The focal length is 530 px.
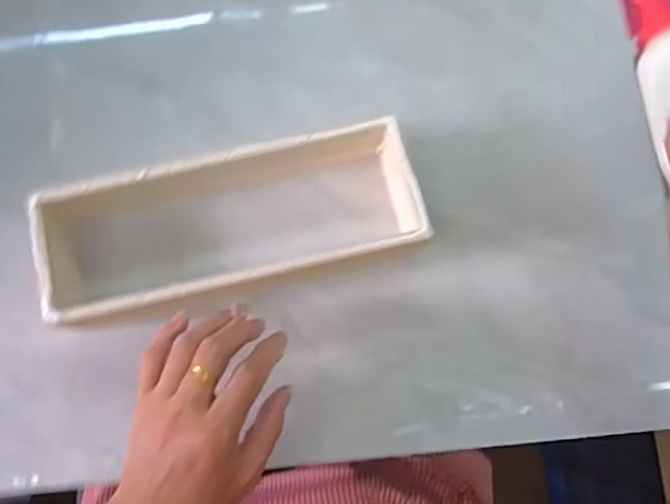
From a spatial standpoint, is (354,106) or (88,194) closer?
(88,194)

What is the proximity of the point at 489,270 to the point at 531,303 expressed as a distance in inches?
1.68

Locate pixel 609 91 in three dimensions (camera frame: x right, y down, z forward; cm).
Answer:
(23.9, -14.0, 47.0)

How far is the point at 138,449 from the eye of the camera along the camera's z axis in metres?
0.333

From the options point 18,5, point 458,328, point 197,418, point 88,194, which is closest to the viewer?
point 197,418

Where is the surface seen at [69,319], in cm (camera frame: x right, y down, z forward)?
(-18.5, 4.7, 36.8)

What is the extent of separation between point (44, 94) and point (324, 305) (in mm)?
313

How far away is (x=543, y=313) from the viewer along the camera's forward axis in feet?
1.426

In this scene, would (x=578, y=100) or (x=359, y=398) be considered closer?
(x=359, y=398)

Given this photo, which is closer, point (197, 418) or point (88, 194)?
point (197, 418)

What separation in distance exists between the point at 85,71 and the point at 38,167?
0.321 ft

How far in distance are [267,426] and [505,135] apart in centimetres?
30.7

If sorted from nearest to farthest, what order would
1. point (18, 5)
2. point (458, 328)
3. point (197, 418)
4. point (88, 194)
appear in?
point (197, 418) < point (88, 194) < point (458, 328) < point (18, 5)

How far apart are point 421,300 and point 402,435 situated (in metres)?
0.108

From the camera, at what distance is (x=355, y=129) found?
41.3 centimetres

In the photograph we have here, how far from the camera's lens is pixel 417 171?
457mm

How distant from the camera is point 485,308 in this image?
1.437ft

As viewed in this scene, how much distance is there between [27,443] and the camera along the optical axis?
0.406 m

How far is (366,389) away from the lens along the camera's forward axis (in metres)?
0.427

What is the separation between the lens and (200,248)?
1.433ft

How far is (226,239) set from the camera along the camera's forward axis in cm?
44.0

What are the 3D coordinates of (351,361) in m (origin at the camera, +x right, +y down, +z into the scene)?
(0.013, 0.088, 0.428)

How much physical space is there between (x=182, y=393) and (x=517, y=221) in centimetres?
29.2
